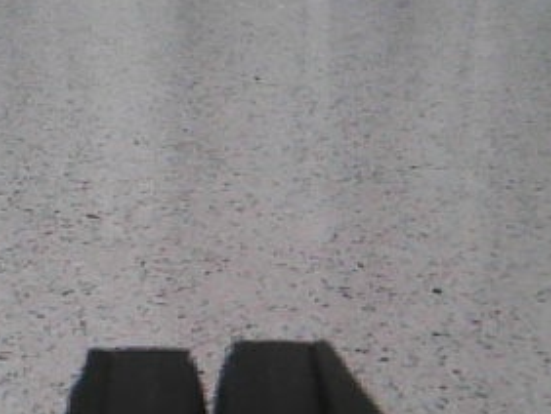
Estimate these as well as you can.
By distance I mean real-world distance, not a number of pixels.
[request] What distance is there between point (208, 387) and point (163, 391)?
[reply] 7 inches
[request] Can you tell if point (208, 387) is more than 30 inches away from the camera?
[reply] no
[request] Estimate depth: point (14, 67).
[reply] 20 inches
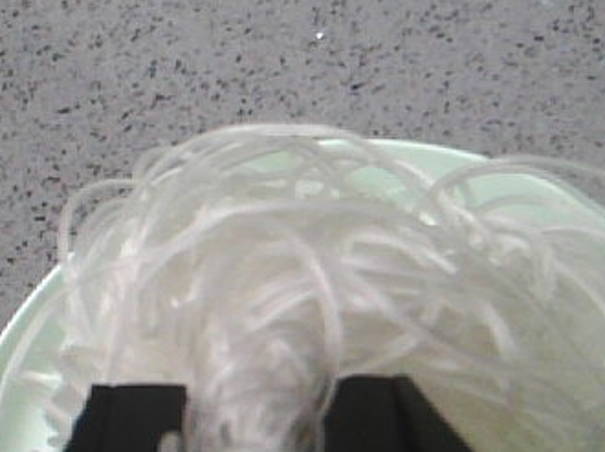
[request] What distance is there between point (215, 193) and point (263, 438)?
[reply] 3 inches
[request] Can you tell if point (437, 172) is more than 4.1 inches away from the camera?
[reply] yes
[request] Estimate depth: point (54, 317).
[reply] 9 inches
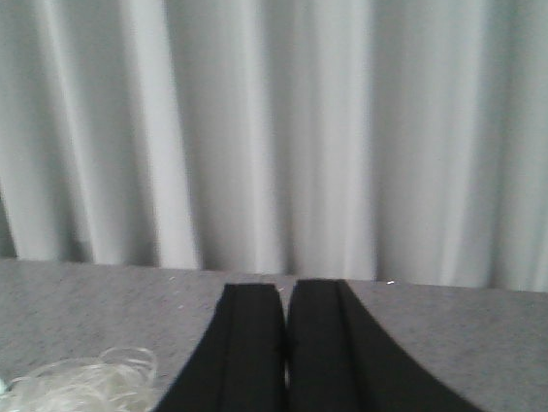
[request] What distance is there between point (448, 28) and point (82, 263)?
[reply] 25 inches
[request] Can you tell if point (240, 342) is more than 2 inches away from the camera?
[reply] yes
[request] Estimate depth: point (499, 302).
[reply] 26 inches
